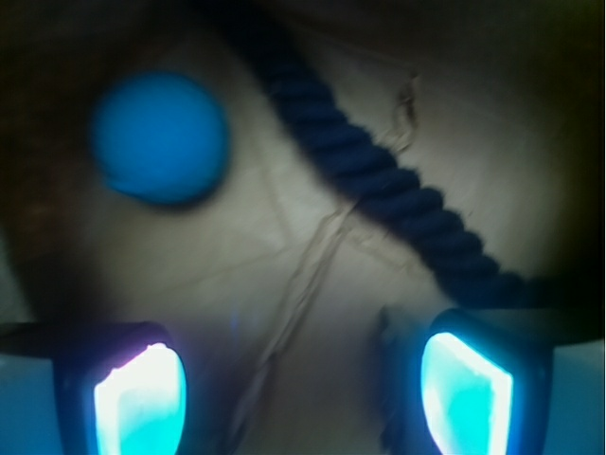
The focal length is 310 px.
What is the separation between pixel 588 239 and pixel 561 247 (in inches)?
0.54

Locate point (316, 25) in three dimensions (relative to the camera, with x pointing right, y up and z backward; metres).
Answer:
(0.011, 0.080, -0.117)

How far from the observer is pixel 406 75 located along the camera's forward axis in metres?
0.119

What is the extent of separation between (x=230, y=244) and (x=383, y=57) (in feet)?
0.306

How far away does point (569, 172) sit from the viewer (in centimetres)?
11.7

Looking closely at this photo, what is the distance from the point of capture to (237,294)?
115 mm

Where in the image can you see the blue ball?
(159, 138)

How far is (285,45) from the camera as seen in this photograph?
11.9 cm

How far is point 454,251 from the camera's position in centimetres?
11.0

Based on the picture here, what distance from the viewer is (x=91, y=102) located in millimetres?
123

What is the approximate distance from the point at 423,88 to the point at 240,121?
7.3 cm

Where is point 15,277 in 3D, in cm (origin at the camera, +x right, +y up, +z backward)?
(-10.7, -1.8, -11.4)

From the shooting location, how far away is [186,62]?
12.3cm

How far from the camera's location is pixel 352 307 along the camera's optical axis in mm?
115

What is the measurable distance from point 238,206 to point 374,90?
0.229ft
